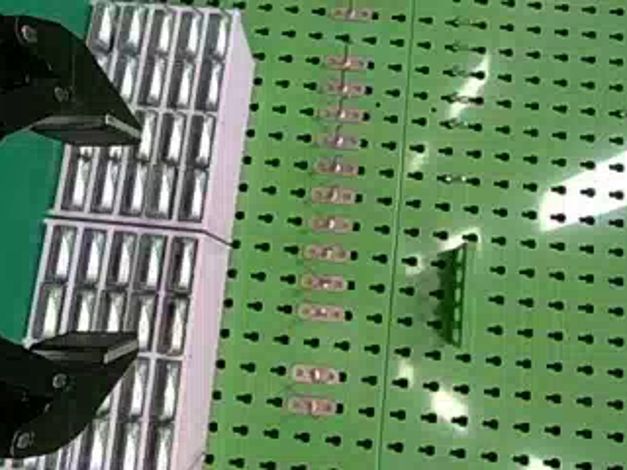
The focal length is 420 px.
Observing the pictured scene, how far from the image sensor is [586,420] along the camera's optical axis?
660mm

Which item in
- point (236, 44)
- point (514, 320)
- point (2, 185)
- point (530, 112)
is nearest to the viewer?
point (2, 185)

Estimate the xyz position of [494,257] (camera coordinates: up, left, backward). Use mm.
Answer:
(-38, -305, -706)

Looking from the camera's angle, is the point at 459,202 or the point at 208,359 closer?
the point at 208,359

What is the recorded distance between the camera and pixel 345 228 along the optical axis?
722 mm

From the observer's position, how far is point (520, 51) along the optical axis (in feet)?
2.491

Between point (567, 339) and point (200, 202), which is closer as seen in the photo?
point (200, 202)

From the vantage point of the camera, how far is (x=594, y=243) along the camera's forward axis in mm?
703

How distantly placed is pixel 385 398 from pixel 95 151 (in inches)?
22.53

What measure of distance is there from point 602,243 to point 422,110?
382 millimetres

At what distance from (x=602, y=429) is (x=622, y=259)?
0.280 meters

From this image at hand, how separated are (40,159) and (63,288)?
174 millimetres

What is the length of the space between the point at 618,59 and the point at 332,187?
572 millimetres

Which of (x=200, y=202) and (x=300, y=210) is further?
(x=300, y=210)

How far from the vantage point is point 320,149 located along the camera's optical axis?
0.745m

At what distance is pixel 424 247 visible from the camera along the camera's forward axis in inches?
28.05

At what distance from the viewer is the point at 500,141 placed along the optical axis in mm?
736

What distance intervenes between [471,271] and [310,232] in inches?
10.45

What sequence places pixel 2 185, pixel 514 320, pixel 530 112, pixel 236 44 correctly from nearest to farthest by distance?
pixel 2 185 → pixel 236 44 → pixel 514 320 → pixel 530 112

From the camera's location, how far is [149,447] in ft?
1.745

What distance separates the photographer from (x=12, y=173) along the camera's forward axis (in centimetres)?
51.6

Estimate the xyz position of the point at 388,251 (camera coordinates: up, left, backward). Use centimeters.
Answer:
(-2.8, -12.7, -71.3)

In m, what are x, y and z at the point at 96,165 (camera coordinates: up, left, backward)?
(0.096, 0.300, -0.590)
